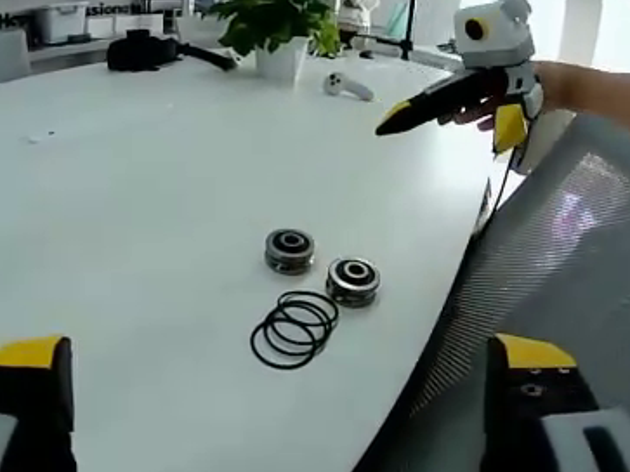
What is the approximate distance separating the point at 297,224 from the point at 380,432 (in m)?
0.220

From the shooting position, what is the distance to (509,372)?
8.9 cm

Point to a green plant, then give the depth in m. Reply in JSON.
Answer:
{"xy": [275, 14], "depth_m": 0.800}

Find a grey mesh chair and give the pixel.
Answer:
[610, 275]

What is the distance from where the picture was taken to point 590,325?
0.171 meters

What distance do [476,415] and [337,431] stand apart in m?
0.091

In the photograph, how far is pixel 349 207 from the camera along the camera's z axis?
40.8cm

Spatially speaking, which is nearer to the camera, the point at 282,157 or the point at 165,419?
the point at 165,419

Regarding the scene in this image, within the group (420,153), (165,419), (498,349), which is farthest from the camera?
(420,153)

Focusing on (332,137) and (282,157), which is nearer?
(282,157)

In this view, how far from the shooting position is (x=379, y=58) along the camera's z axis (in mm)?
1753

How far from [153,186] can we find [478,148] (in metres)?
0.581

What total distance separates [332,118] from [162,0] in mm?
2779

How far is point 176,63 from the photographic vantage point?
1033mm

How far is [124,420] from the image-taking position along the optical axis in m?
0.171

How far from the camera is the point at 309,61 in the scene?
1.284m

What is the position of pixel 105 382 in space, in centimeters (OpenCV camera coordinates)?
(-12.5, 9.6, 18.7)

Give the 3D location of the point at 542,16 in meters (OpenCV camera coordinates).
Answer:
(3.463, -3.025, 3.926)

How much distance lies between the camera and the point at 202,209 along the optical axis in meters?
0.362
